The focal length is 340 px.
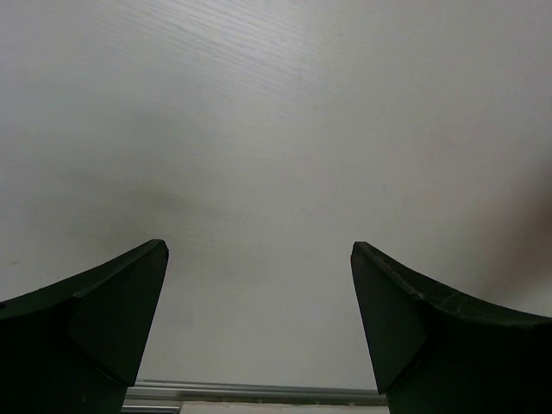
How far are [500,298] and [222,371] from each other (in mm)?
436

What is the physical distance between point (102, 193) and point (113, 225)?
1.34 inches

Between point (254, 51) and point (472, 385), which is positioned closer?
point (472, 385)

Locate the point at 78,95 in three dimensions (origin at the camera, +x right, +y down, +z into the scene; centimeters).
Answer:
(-16.3, -9.8, 28.5)

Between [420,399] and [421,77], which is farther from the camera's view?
[421,77]

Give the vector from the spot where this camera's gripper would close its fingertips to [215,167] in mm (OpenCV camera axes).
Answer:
(-48, -59, 187)

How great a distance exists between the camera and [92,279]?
0.322 feet

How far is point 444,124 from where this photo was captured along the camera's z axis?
0.386 m

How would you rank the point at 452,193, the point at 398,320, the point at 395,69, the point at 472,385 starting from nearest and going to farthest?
the point at 472,385 → the point at 398,320 → the point at 395,69 → the point at 452,193

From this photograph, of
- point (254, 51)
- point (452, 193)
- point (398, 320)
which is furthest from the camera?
point (452, 193)

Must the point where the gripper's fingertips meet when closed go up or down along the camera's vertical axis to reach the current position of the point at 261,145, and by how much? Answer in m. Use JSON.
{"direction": "up", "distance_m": 0.082}

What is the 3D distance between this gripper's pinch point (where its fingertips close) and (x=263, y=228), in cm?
22.5

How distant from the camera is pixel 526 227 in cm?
47.9

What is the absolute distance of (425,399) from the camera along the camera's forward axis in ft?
0.267

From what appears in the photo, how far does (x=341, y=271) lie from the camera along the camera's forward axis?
42.3 cm

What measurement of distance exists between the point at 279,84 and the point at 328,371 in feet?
1.289

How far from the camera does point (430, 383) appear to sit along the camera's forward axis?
0.076 m

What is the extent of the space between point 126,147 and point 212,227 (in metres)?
0.115

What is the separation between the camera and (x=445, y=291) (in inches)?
3.52

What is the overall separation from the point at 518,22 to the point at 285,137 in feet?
0.937

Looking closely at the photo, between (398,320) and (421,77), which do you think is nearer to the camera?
(398,320)

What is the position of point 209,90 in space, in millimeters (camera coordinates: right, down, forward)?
(-55, -110, 310)

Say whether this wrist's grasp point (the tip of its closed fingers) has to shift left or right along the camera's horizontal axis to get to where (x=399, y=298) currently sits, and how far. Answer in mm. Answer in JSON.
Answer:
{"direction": "right", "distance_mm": 42}

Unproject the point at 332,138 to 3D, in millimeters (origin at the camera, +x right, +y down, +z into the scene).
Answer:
(66, -76, 357)

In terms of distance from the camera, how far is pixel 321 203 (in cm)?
38.1

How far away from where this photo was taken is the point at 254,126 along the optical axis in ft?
1.089

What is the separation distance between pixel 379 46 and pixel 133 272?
32.6 centimetres
